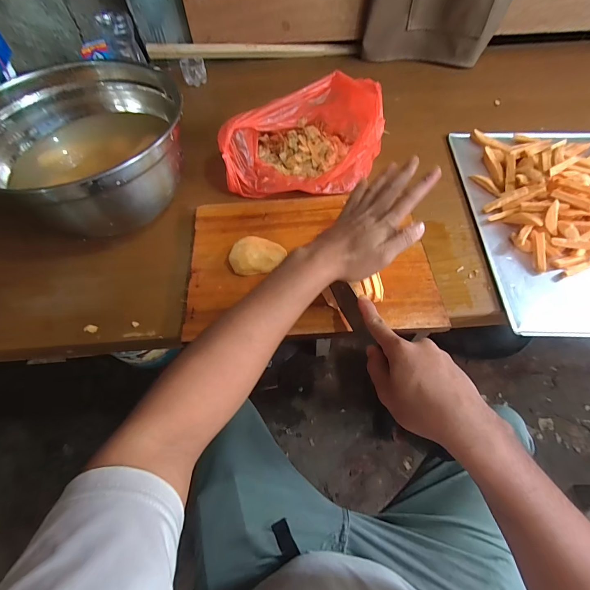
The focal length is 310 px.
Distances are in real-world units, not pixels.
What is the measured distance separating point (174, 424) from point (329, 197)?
0.423m

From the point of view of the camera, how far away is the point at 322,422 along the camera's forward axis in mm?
1114

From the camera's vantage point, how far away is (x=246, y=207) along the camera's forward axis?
1.762 ft

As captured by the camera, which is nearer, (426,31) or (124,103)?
(124,103)

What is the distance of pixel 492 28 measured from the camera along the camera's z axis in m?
0.758

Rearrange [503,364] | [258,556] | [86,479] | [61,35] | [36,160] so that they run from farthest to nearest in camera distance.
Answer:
[503,364] > [61,35] > [36,160] > [258,556] > [86,479]

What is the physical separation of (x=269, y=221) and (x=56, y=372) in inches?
45.83

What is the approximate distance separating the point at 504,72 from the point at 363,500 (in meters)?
1.281

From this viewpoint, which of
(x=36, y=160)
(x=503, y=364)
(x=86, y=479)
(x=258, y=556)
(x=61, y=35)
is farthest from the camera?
(x=503, y=364)

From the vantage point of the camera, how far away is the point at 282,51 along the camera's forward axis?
84.1 cm

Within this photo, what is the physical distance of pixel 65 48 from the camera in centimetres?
89.9

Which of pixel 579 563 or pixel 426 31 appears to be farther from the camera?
pixel 426 31

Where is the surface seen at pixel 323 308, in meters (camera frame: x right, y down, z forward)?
(0.040, 0.019, 0.433)

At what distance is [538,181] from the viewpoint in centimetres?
53.3

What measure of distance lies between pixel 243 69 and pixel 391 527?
3.492 feet

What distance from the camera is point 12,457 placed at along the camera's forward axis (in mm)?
1090

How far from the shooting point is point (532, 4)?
820 mm

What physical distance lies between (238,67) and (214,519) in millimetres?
1022

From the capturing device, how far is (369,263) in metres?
0.354

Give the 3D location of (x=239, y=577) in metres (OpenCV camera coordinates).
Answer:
(-0.081, 0.409, 0.452)

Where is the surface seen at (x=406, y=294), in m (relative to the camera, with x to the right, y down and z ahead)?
(0.158, -0.001, 0.443)

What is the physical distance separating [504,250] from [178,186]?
573mm

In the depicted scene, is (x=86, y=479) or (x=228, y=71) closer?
(x=86, y=479)
